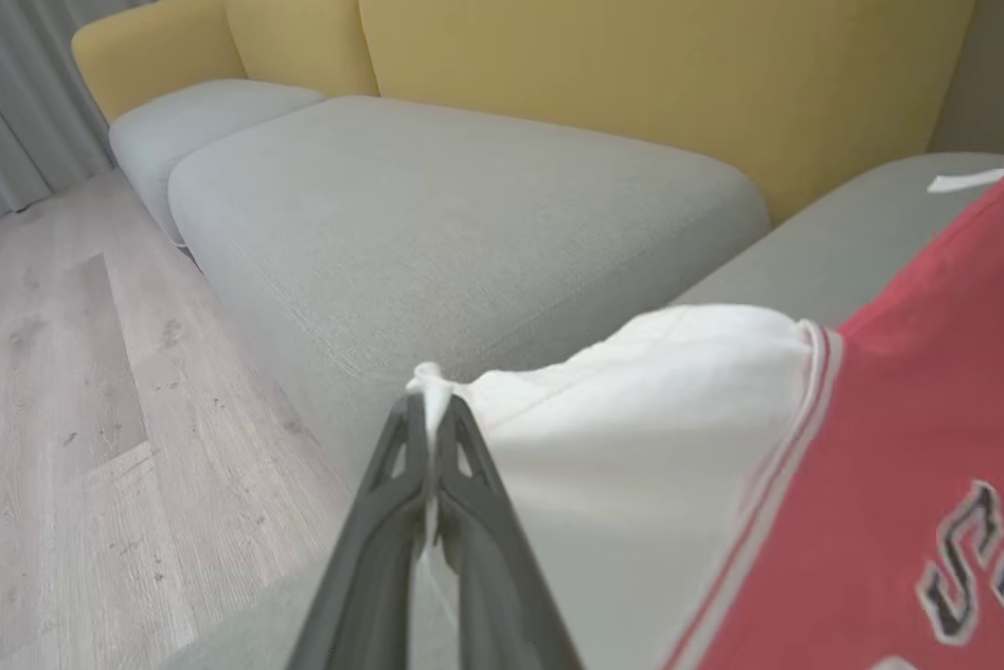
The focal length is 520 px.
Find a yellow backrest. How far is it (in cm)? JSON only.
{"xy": [773, 67], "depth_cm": 57.3}
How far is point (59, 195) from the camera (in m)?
2.714
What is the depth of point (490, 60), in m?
0.958
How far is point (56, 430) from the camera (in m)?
1.085
